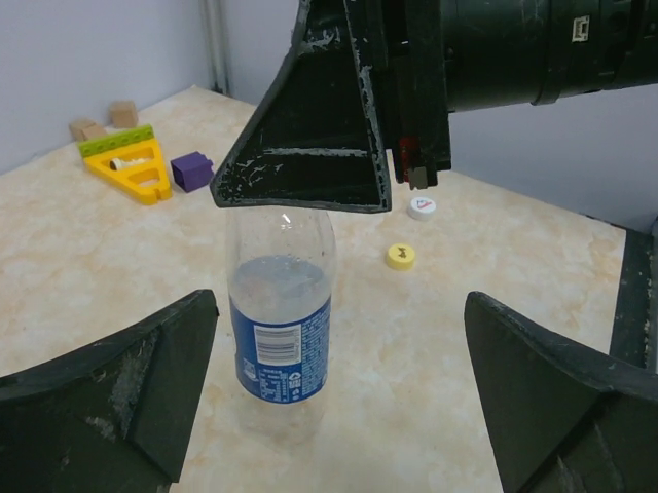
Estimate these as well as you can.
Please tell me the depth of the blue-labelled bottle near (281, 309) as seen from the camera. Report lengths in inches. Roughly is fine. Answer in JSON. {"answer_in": 9}
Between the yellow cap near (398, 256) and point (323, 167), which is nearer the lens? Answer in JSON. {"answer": "point (323, 167)"}
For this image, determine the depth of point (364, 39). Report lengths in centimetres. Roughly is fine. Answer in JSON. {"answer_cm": 13}
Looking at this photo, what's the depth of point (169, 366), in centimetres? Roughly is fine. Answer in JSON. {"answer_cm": 11}
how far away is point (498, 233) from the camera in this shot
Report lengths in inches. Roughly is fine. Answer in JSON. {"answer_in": 20}
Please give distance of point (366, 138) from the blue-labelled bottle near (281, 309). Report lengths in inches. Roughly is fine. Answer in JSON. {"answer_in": 4}
